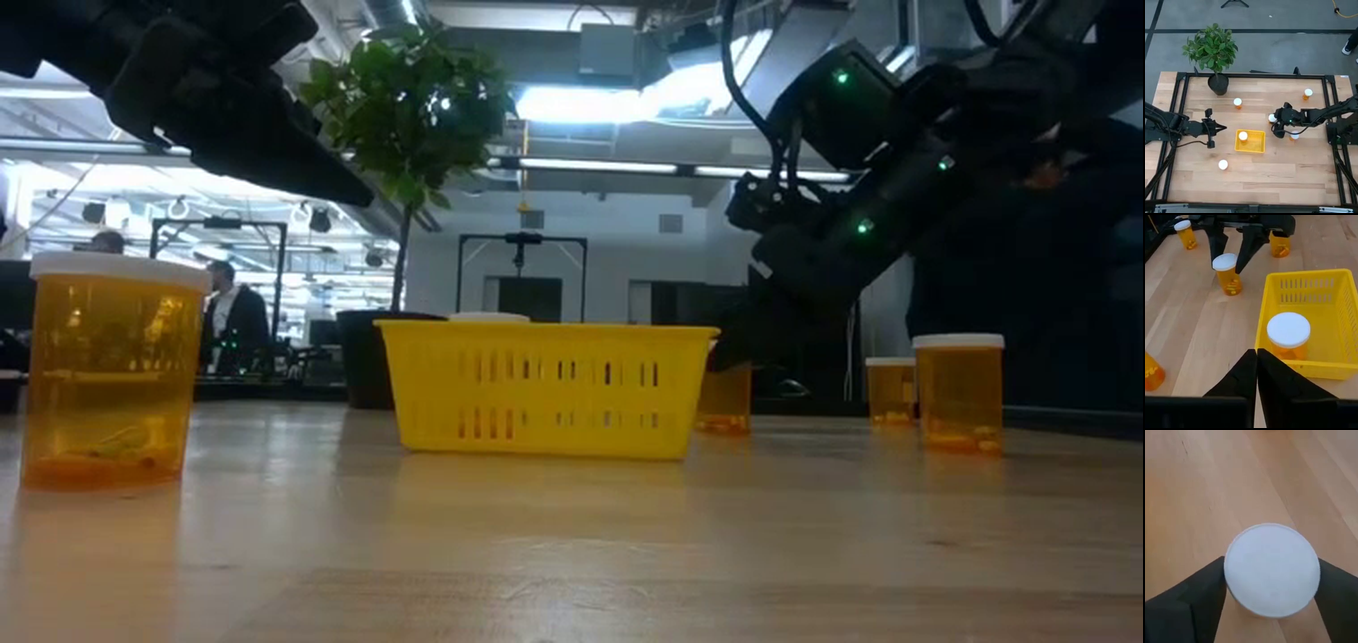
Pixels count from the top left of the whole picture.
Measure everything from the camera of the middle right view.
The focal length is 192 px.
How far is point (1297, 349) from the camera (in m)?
0.200
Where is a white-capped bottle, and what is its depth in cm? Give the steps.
Position in the image: (1226, 273)
Endpoints: (1223, 254), (1230, 295)
Size in the image = √((1230 − 1223)² + (295 − 254)²) = 42 px
True size ≈ 7.3 cm
Distance = focal length × true size / size in the image = 192 × 7.3 / 42 = 33.4 cm
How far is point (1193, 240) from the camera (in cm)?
52.3
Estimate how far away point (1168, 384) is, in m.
0.265
